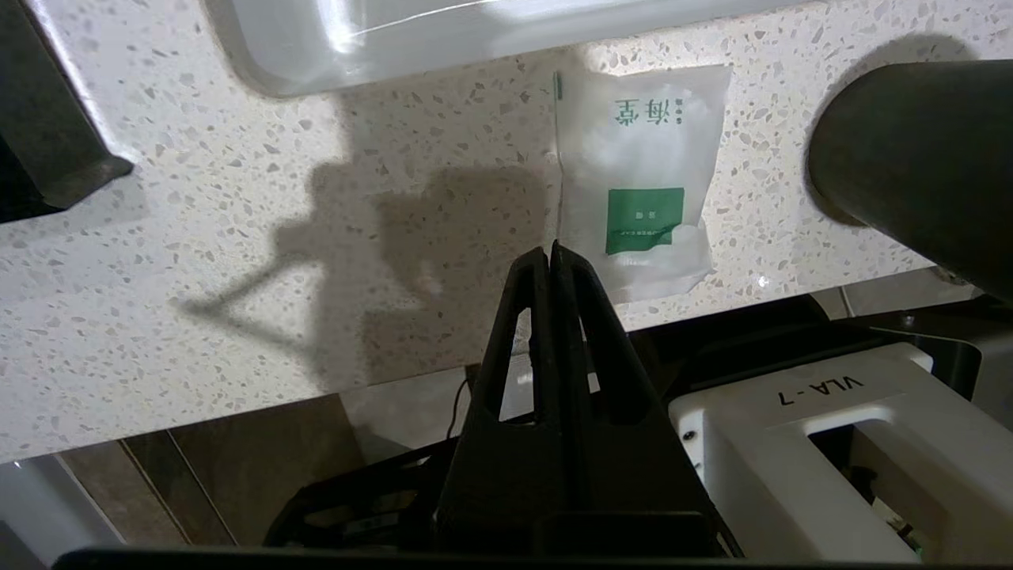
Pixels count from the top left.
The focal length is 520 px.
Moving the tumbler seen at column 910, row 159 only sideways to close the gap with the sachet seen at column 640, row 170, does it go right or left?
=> left
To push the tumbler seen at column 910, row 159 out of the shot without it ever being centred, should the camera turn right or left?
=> left
